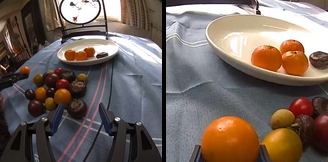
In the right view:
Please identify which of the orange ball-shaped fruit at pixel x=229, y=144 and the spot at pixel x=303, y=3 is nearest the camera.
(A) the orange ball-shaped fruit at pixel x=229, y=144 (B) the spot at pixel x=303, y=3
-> (A)
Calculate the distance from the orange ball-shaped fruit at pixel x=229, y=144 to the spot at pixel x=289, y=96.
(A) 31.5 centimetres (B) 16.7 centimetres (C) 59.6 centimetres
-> (B)
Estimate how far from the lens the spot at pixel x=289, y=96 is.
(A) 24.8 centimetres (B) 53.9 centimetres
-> (A)
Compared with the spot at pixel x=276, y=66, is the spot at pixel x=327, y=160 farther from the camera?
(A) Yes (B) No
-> (B)
